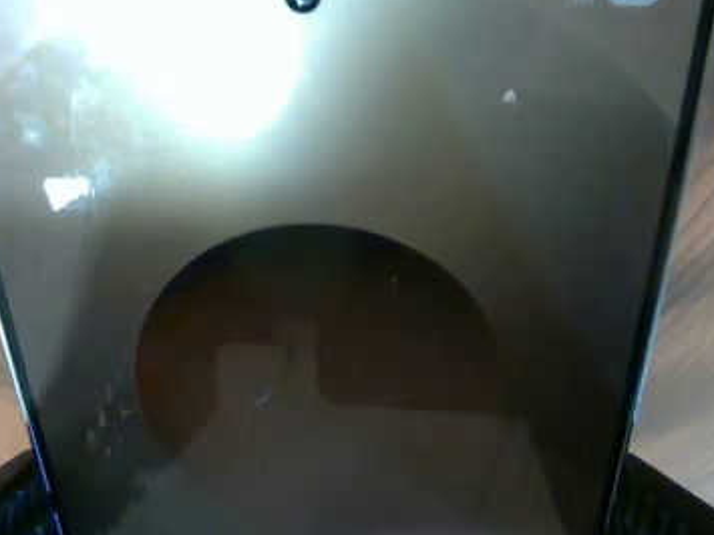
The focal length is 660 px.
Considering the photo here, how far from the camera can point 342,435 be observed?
0.09 m

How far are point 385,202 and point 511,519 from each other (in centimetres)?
5.2

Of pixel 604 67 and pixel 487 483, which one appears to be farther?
pixel 487 483

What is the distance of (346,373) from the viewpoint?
0.271ft

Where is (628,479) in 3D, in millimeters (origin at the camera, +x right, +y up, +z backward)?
(35, -27, -85)

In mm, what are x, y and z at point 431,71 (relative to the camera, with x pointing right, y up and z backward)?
(8, 20, -66)

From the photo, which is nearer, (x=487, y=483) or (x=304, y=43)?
(x=304, y=43)

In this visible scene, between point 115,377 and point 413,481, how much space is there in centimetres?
4.2

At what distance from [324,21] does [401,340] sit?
38 mm

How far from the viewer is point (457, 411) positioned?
86 mm

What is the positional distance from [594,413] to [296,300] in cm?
4.1

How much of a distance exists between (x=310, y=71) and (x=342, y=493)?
2.26 inches

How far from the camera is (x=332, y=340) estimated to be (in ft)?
0.27

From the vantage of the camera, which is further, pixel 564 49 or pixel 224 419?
pixel 224 419

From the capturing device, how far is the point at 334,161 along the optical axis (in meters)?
0.07

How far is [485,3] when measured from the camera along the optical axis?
0.208ft

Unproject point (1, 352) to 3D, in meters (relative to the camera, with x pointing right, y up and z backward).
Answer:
(-0.129, -0.031, -0.233)

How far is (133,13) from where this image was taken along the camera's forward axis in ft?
0.21

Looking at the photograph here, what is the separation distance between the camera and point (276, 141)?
6.9cm

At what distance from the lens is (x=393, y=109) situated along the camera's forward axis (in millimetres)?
68

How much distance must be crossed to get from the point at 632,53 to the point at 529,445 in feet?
0.17
